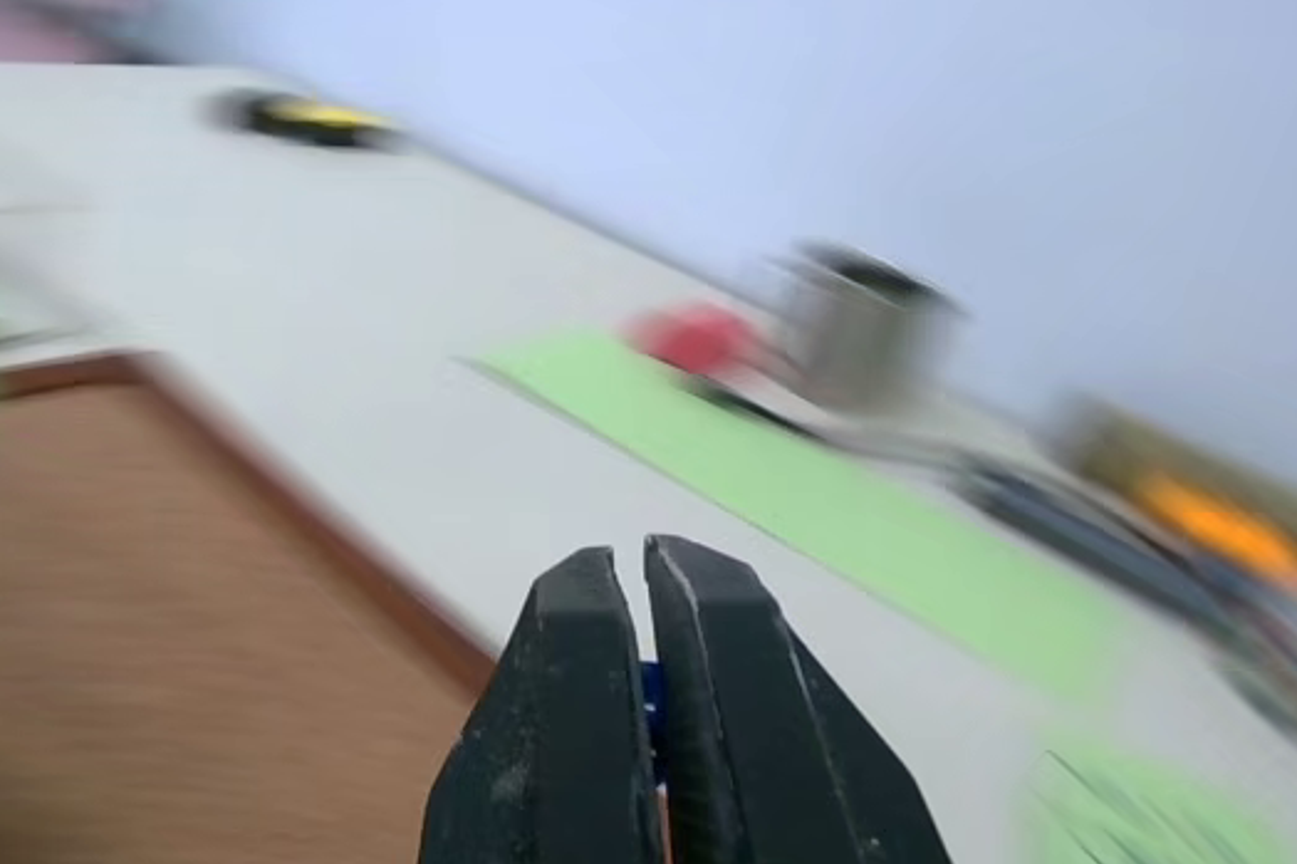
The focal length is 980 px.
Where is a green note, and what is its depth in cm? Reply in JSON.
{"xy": [602, 384], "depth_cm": 48.3}
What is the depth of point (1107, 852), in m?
0.28
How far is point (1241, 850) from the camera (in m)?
0.30
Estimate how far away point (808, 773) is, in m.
0.07
